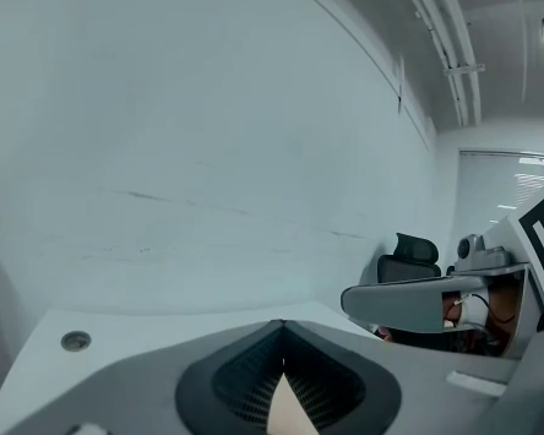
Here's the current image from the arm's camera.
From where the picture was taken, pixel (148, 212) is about 41.2 cm away.
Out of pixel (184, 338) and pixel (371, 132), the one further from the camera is pixel (371, 132).
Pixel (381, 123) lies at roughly 93.9 cm from the camera.
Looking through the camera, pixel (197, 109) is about 44.4 cm away.
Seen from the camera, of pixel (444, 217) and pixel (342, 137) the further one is pixel (444, 217).
